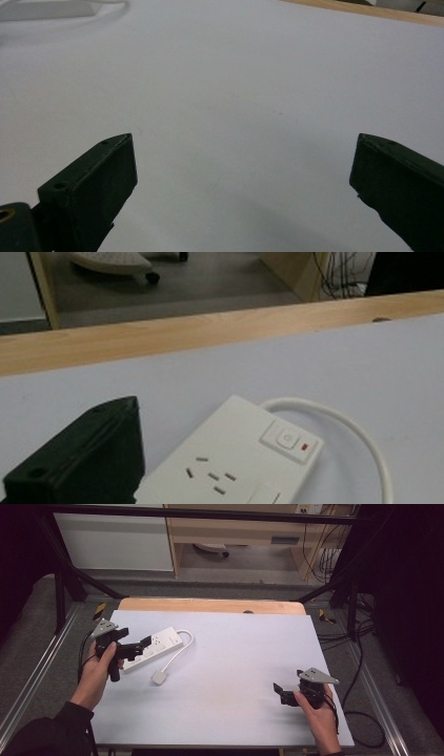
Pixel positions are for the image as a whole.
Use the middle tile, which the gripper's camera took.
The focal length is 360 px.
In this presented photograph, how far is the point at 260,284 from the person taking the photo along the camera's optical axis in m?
1.966

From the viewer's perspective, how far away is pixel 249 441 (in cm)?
25.8

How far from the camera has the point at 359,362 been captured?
1.275 ft

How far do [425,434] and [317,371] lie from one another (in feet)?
0.402

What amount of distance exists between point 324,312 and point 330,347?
126mm

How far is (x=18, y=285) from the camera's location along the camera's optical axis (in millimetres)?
1306

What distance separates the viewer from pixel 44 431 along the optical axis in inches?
11.20

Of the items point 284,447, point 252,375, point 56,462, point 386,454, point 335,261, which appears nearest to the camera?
point 56,462

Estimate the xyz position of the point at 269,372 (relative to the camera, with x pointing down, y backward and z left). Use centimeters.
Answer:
(-0.6, -36.3, -5.0)

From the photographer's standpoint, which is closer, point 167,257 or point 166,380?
point 166,380

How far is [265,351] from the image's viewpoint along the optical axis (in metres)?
0.391

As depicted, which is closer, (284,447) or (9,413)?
(284,447)

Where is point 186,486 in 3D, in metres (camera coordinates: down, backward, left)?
(0.069, -0.226, 0.022)

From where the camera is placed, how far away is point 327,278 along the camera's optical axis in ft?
5.889

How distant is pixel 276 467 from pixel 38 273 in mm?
1332

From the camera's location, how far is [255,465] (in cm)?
24.2

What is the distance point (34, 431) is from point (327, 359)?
286mm
